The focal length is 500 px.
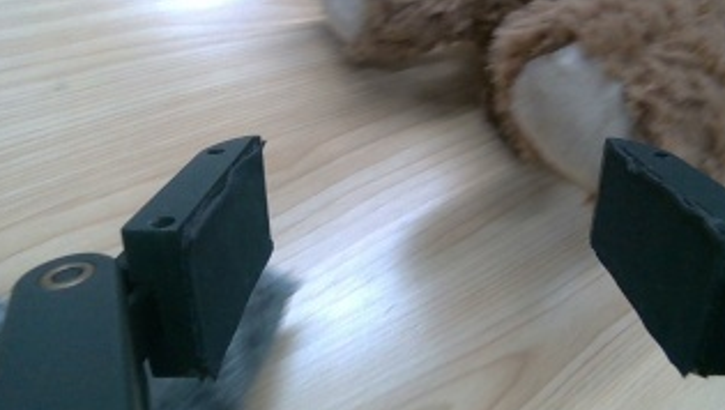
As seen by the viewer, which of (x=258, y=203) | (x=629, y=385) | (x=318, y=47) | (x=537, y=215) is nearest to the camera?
(x=258, y=203)

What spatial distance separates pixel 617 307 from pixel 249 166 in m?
0.183

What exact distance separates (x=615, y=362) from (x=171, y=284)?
0.616 feet

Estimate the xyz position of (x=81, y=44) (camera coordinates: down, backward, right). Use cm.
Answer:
(-8.1, -25.8, -14.1)

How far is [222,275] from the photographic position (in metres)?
0.087

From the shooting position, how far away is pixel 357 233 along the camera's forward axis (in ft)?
0.718

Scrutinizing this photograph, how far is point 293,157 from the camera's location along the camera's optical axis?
236 mm

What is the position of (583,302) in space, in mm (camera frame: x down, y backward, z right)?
(43, -213, 96)

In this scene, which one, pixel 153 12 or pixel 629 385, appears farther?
pixel 153 12

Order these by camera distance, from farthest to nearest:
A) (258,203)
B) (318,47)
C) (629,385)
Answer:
(318,47)
(629,385)
(258,203)

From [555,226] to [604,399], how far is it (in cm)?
7.8

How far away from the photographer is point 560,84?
0.580 ft

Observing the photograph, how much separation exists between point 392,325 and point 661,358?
115 mm

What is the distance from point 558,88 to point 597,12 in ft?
0.111

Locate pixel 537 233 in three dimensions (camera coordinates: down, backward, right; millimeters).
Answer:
(13, -230, 82)

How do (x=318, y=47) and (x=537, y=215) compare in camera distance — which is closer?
(x=537, y=215)

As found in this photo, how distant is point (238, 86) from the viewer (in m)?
0.256

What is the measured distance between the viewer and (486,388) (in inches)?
7.46

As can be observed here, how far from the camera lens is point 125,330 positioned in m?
0.064

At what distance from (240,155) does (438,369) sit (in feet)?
0.423

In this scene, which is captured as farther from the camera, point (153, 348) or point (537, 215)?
point (537, 215)

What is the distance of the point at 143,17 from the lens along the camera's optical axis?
0.901 feet

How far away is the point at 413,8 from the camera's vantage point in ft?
0.758
